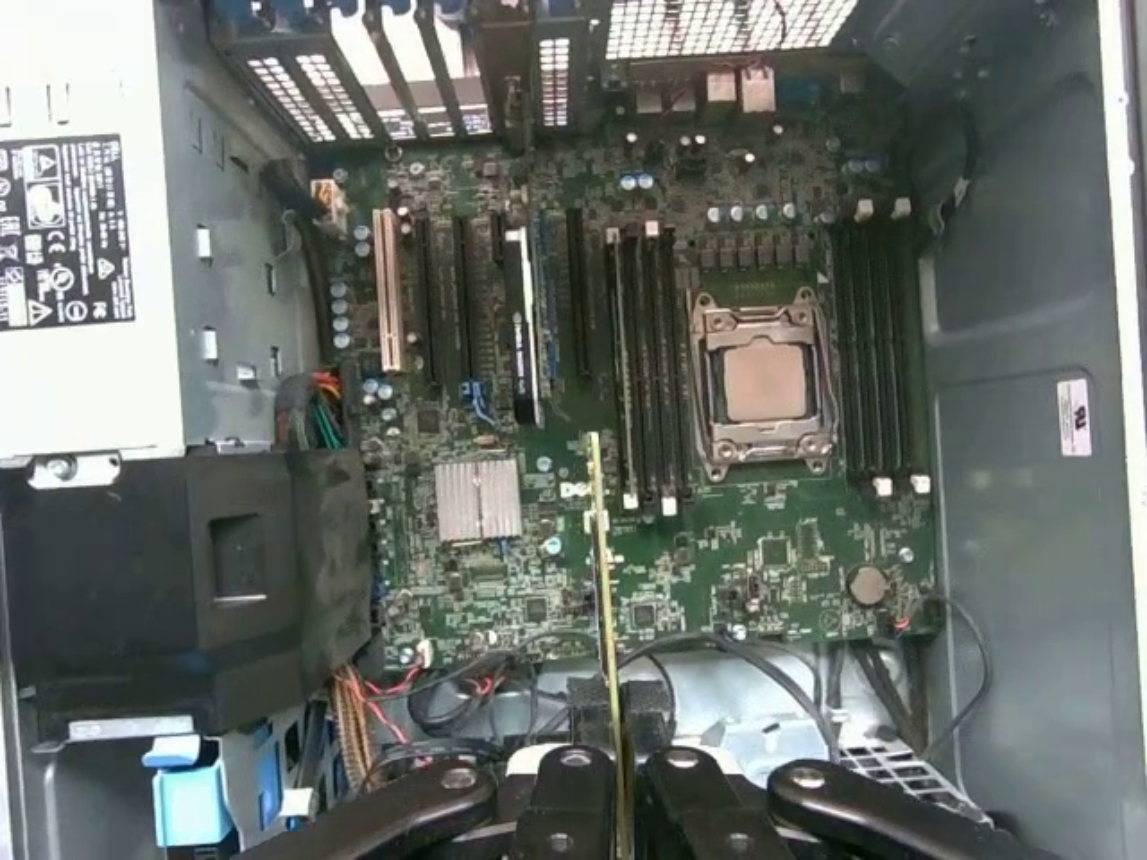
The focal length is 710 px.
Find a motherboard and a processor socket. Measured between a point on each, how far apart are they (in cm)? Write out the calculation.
Motherboard: at (678, 285), depth ≈ 38.8 cm
Processor socket: at (762, 384), depth ≈ 38.1 cm
Offset in the image plane ≈ 7.0 cm
Depth offset = 38.8 - 38.1 = 0.7 cm
Straight-line distance = √(offset in the image plane² + depth offset²) = √(7.0² + 0.7²) = 7.0 cm
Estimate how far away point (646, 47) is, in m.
0.340
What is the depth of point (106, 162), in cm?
23.8
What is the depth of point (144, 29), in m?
0.239
